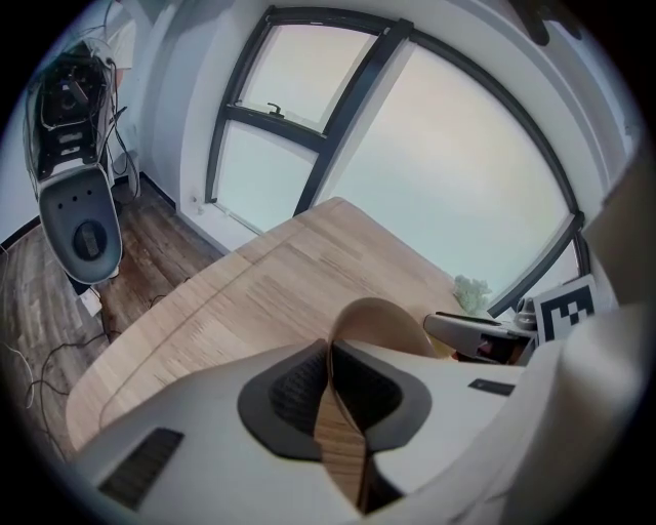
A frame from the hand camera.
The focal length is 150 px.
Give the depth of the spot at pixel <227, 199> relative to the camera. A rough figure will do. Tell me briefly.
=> 1196mm from the camera.
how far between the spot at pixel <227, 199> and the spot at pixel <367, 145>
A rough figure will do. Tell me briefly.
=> About 1217mm.
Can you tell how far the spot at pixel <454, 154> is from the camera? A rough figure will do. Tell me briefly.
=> The camera is 591mm from the spot at pixel <454, 154>.
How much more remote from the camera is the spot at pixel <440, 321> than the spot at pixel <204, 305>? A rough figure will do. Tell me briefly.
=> Close to 22mm.
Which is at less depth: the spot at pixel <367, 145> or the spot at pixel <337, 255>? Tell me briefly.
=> It looks like the spot at pixel <337, 255> is nearer.
